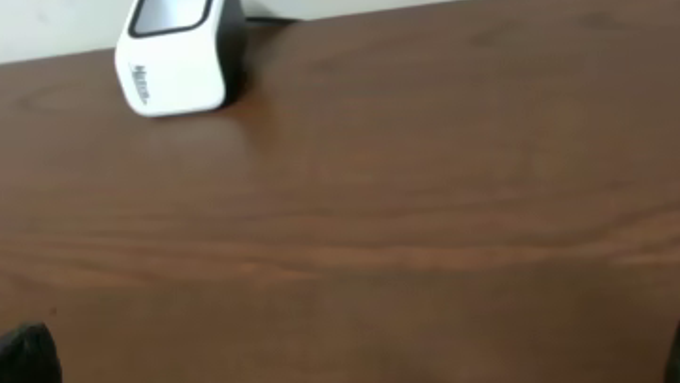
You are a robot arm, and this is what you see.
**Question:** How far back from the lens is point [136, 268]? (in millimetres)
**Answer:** 372 millimetres

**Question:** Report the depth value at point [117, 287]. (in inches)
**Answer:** 14.2 inches

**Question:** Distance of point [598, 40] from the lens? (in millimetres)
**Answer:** 469 millimetres

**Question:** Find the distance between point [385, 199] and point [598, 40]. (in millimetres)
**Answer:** 235 millimetres

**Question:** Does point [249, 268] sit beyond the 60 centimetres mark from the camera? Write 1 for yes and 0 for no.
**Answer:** 0

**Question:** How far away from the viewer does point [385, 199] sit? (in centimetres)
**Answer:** 37.2 centimetres

